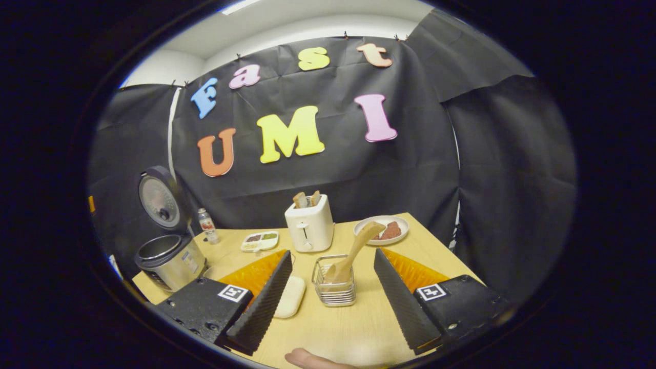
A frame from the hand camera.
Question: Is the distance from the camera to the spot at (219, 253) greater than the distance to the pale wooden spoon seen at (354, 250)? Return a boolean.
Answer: true

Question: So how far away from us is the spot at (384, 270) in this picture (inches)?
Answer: 4.5 inches from the camera.

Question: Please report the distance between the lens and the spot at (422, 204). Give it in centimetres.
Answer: It's 78.5 centimetres away.

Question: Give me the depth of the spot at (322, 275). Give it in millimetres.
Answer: Roughly 272 millimetres from the viewpoint.

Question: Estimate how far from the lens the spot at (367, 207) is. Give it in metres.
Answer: It's roughly 0.817 metres from the lens.

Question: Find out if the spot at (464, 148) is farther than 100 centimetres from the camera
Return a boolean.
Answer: false

